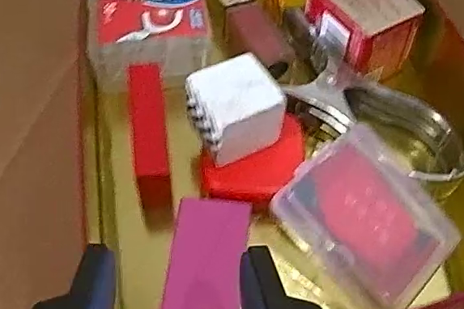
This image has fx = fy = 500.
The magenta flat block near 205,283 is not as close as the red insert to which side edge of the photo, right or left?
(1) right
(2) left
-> 1
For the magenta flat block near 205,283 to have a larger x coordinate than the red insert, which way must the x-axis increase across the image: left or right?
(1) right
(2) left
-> 2
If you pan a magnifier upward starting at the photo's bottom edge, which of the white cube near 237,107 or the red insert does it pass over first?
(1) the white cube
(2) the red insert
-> 2
